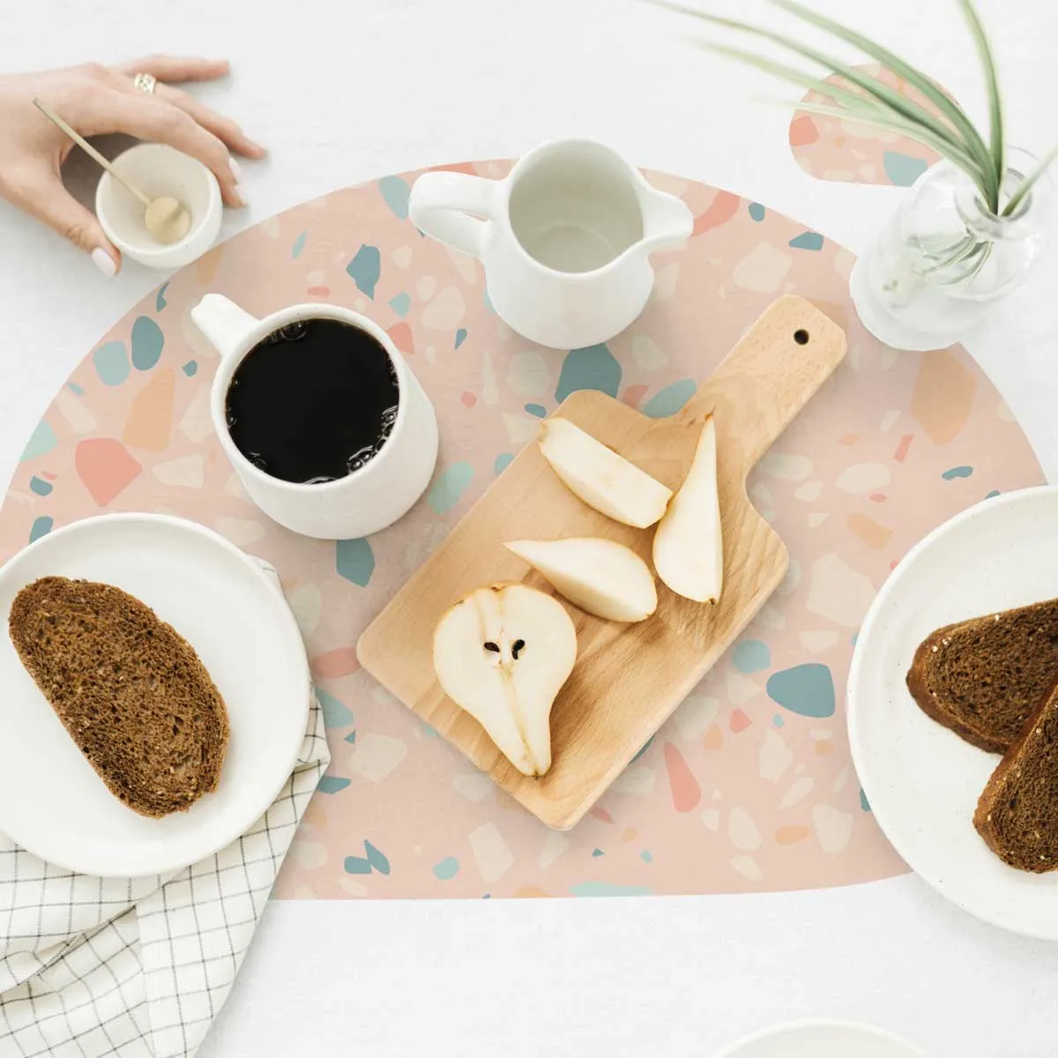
I'm about to grab the slice of brown bread at (123, 691). How wide is it? Measure in m. No need to be exact. Leave out the unit.
0.07
I'm about to grab the small white bowl at (154, 184). How wide is it? Measure in m. No need to be exact. Leave out the unit.
0.06
I'm about to grab the wooden cutting board at (614, 651). How wide is it? Measure in m. No need to be exact. Leave out the unit.
0.13
I'm about to grab the pear slice at (508, 666). How wide is it? Measure in m. No need to be exact. Leave out the unit.
0.06
Tell me how far into the scene the wooden cutting board at (614, 651) sits, measured from the camera. Measure in m. No need to be exact. Leave out the unit.
0.74
How far is it from the wooden cutting board at (614, 651) over to the glass vase at (947, 256)? Measure in m. No need to be exact. Leave out the unit.
0.23
how long the slice of brown bread at (123, 691) is? Measure in m. No need to be exact. Leave out the unit.
0.12
How long is the wooden cutting board at (614, 651) in actual size? Measure in m. No need to be exact. Leave out the unit.
0.27
